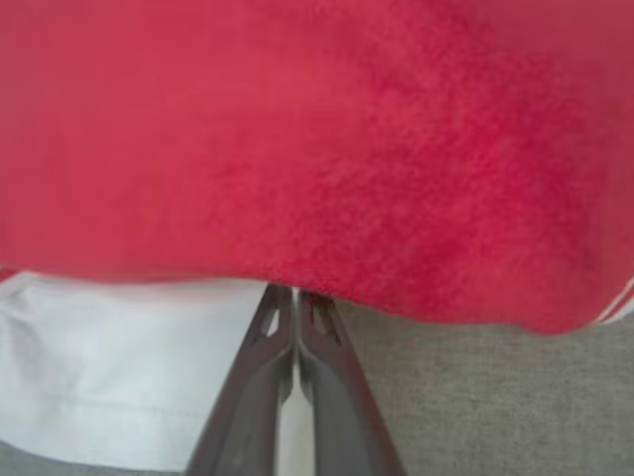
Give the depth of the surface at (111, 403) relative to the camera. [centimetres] 11.7 centimetres
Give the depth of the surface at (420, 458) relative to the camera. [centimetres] 10.7 centimetres
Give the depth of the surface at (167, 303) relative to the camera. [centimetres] 12.0 centimetres
